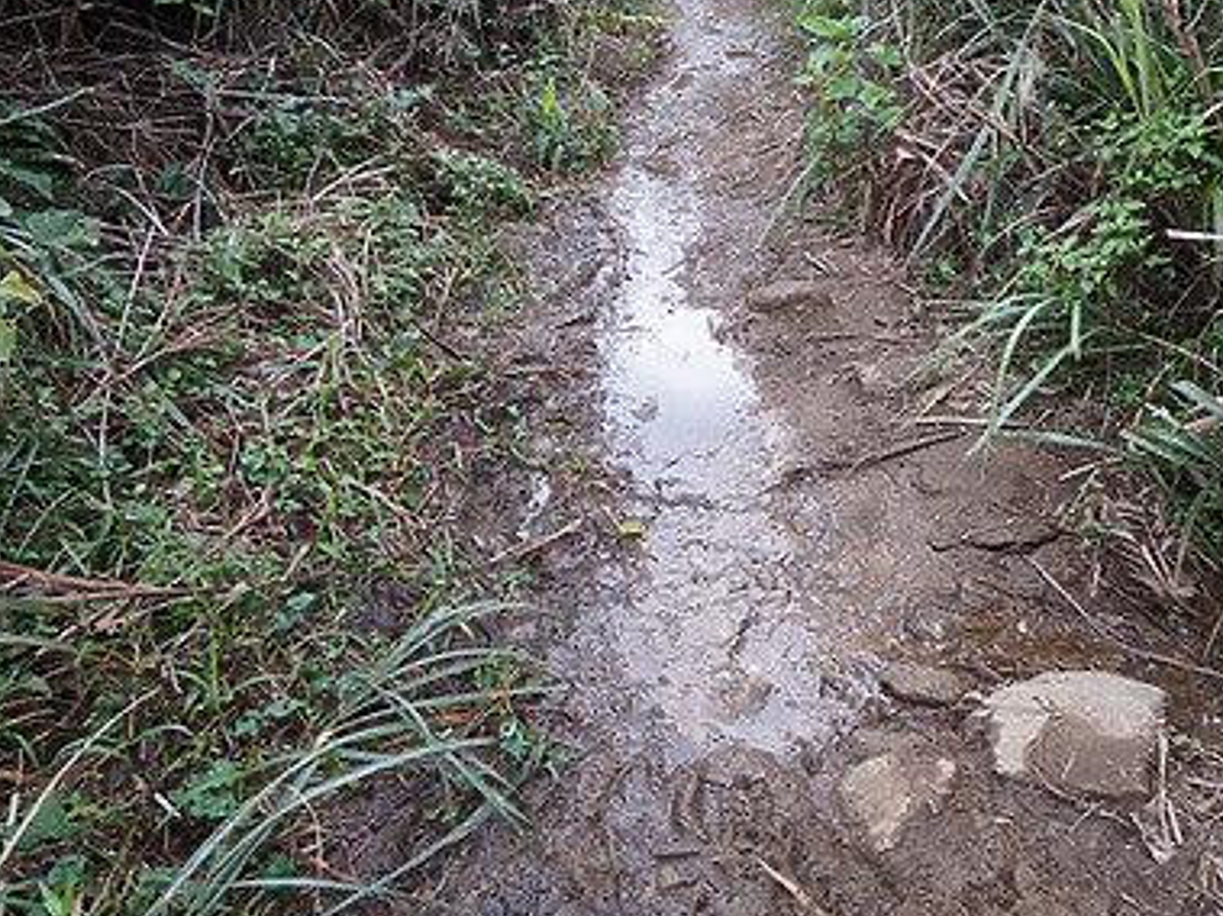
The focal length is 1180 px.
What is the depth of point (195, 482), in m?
1.73
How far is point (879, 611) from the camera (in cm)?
177.6
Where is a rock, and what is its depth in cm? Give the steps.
Location: (1079, 730)
Opposite edges: (985, 720), (1160, 736)
Apparent size = √((1160 − 985)² + (736 − 720)²) = 176 px
Real size ≈ 22.6 cm
Depth = focal length × real size ÷ apparent size = 1180 × 22.6 ÷ 176 = 151.5 cm
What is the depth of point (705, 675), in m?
1.68
